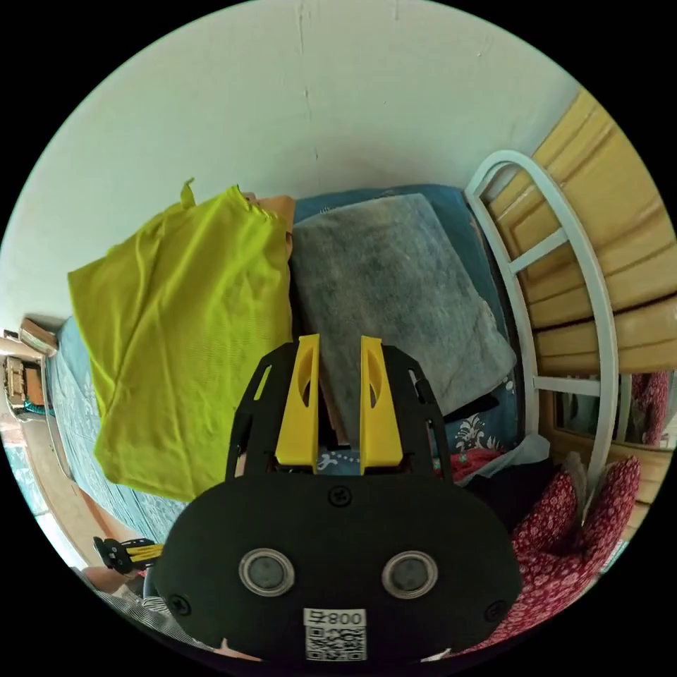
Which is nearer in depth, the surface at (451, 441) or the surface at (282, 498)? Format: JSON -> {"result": "surface at (282, 498)"}
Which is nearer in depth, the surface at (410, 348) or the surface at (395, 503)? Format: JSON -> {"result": "surface at (395, 503)"}
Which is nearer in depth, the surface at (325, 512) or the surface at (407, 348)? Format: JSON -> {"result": "surface at (325, 512)"}
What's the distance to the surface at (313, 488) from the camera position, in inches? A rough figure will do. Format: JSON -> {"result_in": 2}
